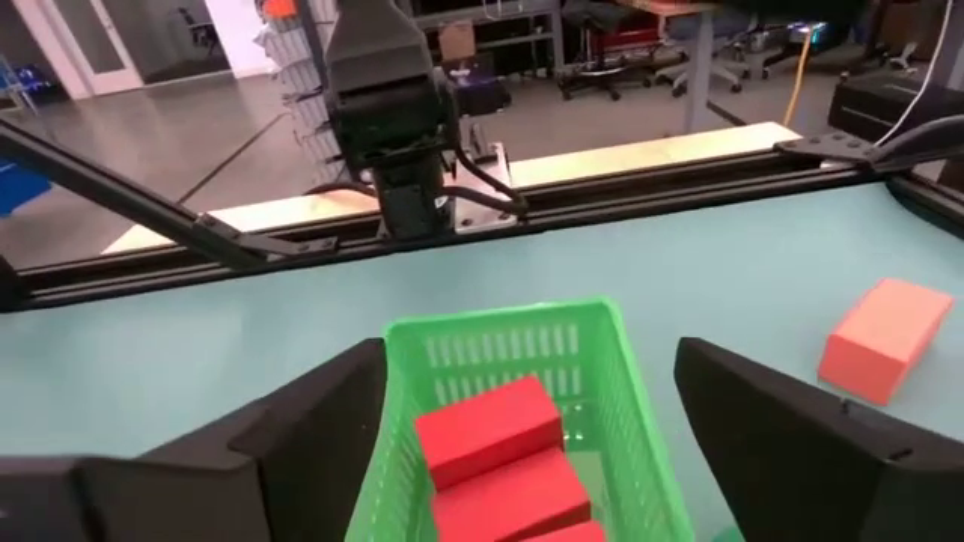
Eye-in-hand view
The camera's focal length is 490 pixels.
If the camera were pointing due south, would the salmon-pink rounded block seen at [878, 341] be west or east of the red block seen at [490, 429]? West.
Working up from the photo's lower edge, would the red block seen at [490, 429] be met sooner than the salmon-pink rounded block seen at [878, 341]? Yes.
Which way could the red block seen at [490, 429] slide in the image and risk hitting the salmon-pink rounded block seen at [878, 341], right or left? Right.
